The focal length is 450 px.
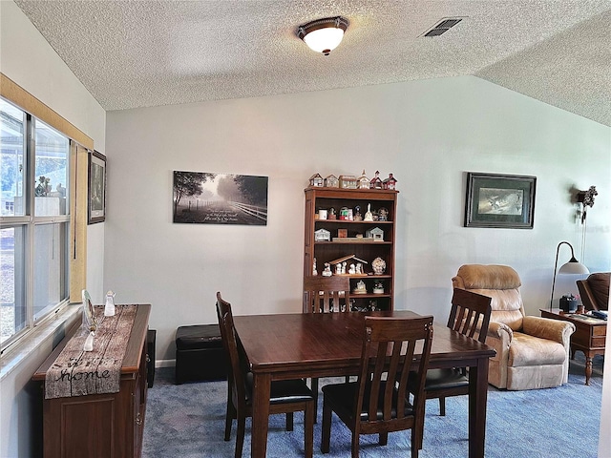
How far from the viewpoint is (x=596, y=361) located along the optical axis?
488 cm

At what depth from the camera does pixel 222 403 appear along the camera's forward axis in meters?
3.52

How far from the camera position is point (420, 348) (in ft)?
8.61

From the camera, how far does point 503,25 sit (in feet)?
10.8

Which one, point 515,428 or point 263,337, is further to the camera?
point 515,428

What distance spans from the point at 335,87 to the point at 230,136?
1181 millimetres

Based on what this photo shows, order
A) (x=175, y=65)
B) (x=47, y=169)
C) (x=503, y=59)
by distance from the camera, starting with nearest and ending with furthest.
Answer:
(x=47, y=169) < (x=175, y=65) < (x=503, y=59)

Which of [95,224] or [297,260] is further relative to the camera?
[297,260]

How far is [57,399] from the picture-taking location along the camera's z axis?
6.35 ft

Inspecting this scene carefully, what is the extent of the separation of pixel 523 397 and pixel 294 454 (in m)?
2.18

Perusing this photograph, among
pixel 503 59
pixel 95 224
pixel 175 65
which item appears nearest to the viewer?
pixel 175 65

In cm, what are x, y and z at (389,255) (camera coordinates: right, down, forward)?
(87, 27, 466)

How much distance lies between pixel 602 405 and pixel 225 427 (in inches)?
93.0

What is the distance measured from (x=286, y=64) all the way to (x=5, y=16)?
204cm

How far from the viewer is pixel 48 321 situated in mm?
2480

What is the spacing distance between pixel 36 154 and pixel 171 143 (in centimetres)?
195

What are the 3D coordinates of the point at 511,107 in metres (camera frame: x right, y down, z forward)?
(2.40, -1.42, 5.20)

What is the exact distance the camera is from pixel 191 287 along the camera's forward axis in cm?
434

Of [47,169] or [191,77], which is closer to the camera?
[47,169]

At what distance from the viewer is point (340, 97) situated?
465 cm

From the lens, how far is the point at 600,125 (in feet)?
18.1

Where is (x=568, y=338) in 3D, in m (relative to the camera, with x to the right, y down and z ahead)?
(2.41, 1.00, 4.09)

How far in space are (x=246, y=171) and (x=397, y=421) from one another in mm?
2766
